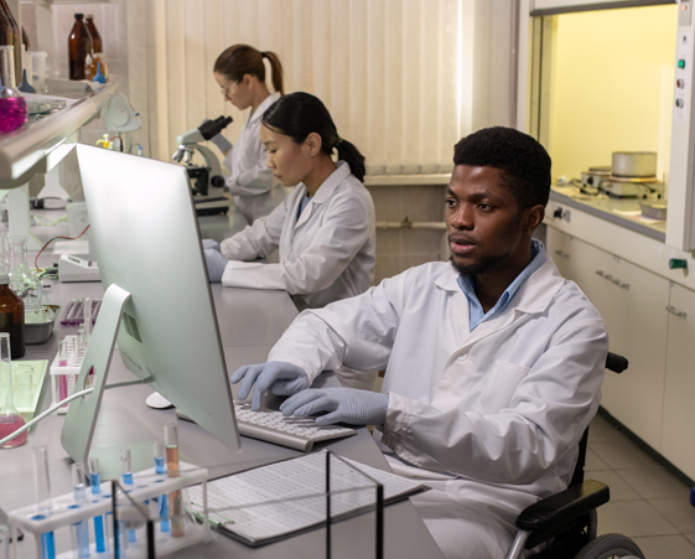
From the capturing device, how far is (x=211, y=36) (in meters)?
4.94

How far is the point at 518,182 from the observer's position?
6.36 ft

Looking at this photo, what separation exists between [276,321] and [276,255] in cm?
142

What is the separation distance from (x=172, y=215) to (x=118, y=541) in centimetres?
38

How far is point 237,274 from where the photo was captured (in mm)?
3212

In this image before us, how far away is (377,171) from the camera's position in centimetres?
518

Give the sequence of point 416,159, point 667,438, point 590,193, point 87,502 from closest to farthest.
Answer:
point 87,502 → point 667,438 → point 590,193 → point 416,159

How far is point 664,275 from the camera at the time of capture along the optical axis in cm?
341

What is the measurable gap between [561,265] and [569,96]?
0.89 meters

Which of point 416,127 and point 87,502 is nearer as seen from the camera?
point 87,502

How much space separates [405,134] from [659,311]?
2079 mm

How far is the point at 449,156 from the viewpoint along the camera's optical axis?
5.21 meters

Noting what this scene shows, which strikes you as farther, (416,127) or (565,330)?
(416,127)

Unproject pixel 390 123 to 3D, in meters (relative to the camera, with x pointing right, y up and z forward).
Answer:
(0.23, 0.82, 5.13)

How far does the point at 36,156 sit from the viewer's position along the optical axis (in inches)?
43.0

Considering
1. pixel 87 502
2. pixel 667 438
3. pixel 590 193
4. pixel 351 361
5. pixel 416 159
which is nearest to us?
pixel 87 502

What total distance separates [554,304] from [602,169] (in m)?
2.99

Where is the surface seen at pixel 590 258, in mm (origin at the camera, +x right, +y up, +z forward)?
(1064, 93, 4182)

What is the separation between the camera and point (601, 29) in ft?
15.4

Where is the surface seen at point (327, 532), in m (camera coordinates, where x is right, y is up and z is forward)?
(-0.02, -0.31, 1.19)

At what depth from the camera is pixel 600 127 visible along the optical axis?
15.7ft

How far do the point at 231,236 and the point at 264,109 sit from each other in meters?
0.68

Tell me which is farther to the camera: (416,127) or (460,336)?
(416,127)
